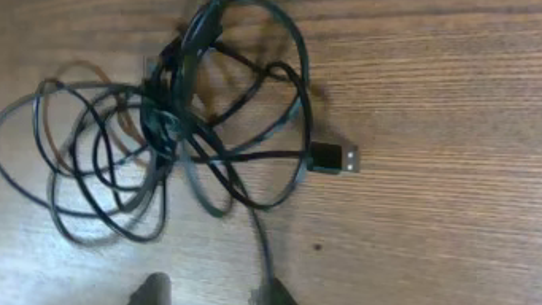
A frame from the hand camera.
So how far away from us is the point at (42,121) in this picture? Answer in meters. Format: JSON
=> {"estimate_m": 0.358}
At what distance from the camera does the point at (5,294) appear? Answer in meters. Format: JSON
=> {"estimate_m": 0.448}
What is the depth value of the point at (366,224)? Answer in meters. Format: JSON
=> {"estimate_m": 0.285}
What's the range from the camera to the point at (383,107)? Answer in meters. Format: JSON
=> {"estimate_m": 0.259}
